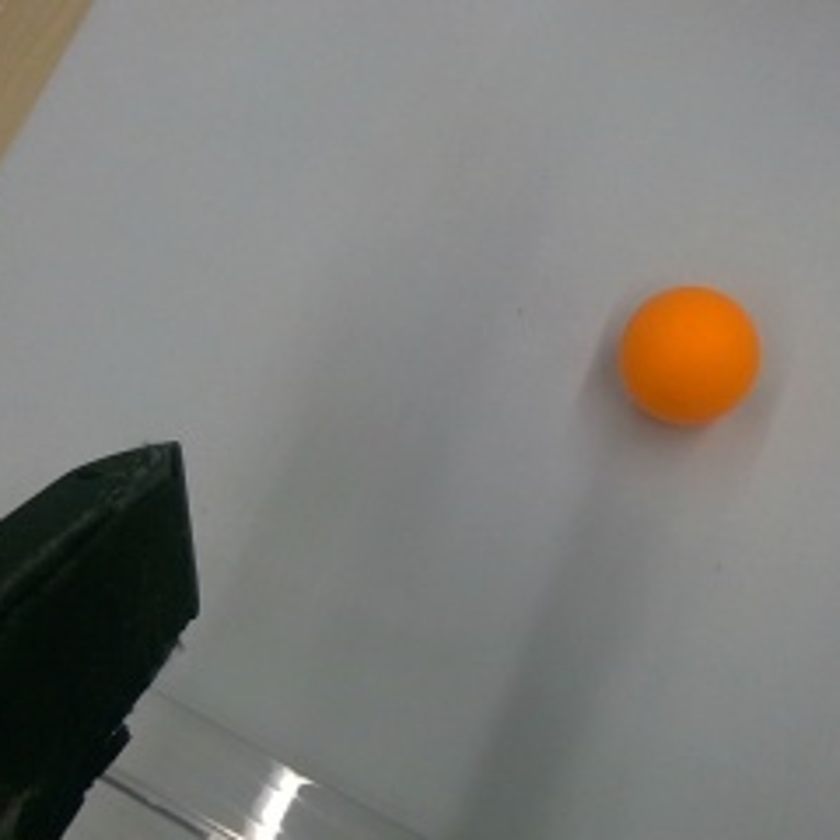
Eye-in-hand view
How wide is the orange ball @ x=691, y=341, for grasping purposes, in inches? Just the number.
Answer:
1.5
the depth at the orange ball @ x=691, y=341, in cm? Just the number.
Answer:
21.1
